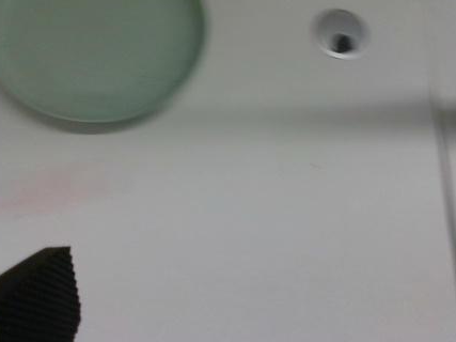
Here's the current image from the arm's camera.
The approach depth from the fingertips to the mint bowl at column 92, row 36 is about 33.3 centimeters.
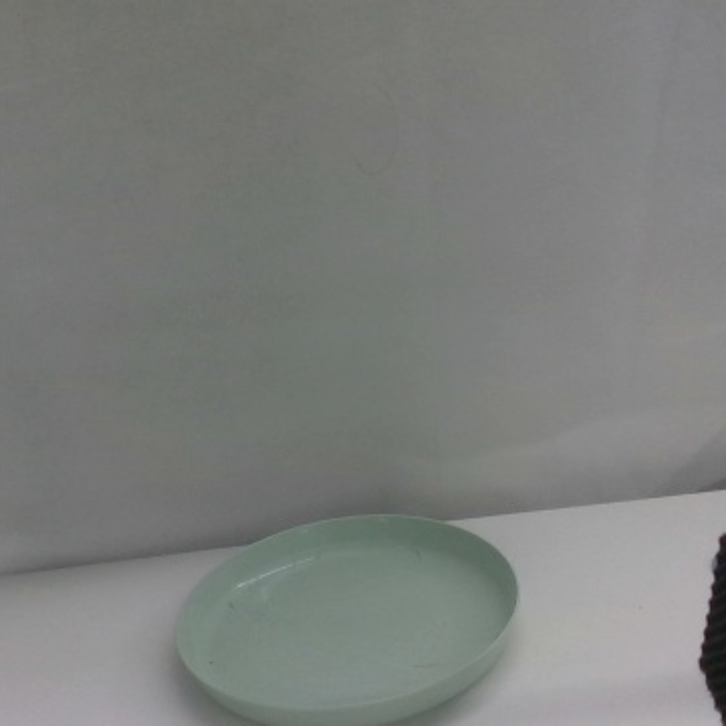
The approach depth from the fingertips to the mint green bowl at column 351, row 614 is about 33.5 centimeters.
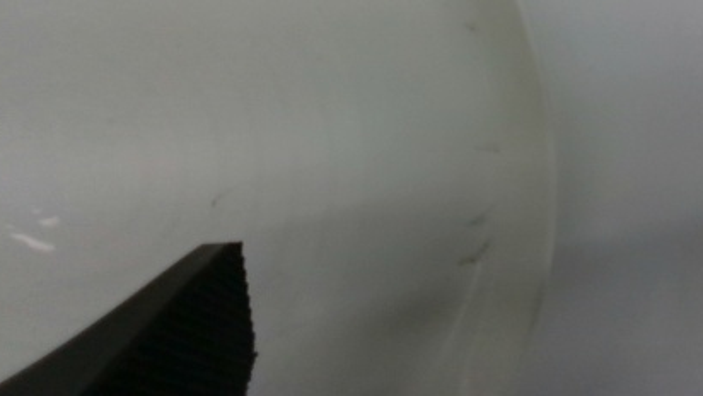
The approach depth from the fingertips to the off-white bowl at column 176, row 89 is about 3.4 centimeters.
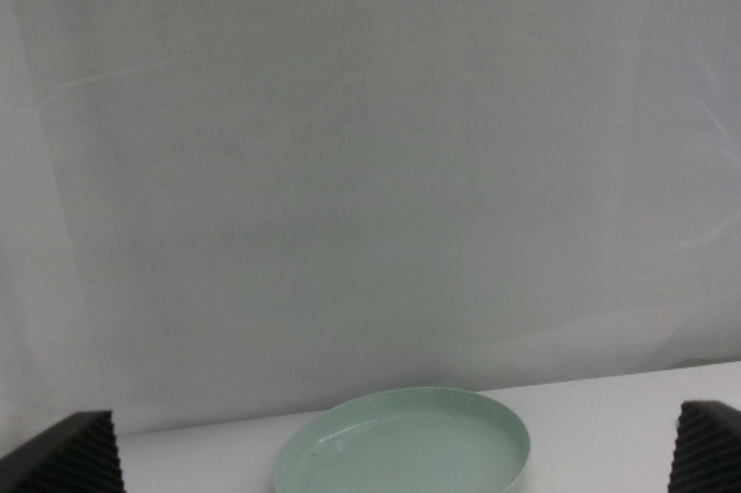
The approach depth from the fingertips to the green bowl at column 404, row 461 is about 33.5 centimeters.
